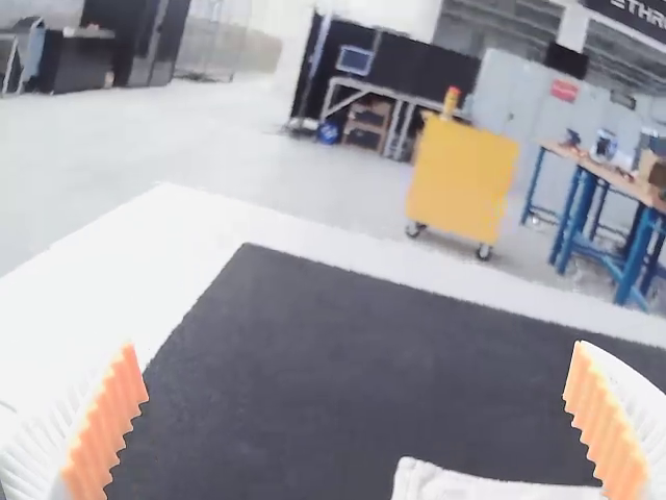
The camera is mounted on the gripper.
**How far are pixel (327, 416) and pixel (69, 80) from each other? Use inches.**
200.2 inches

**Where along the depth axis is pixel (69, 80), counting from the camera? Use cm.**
445.1 centimeters

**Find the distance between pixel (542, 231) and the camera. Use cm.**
432.1 centimeters

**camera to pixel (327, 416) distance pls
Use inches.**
20.5 inches

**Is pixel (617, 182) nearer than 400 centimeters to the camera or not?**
yep

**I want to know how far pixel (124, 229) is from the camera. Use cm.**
83.4 centimeters

